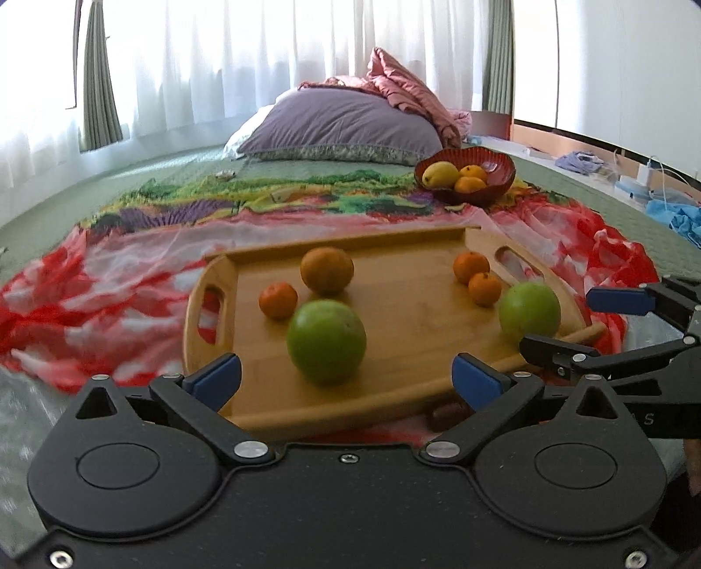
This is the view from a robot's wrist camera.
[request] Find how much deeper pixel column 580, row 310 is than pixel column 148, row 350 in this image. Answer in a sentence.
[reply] From the viewpoint, pixel column 580, row 310 is farther than pixel column 148, row 350 by approximately 4 centimetres.
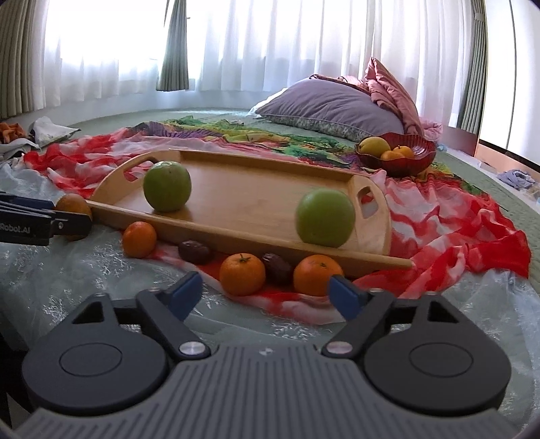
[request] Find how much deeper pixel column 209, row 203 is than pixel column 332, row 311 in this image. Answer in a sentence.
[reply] From the viewpoint, pixel column 209, row 203 is farther than pixel column 332, row 311 by approximately 14 centimetres.
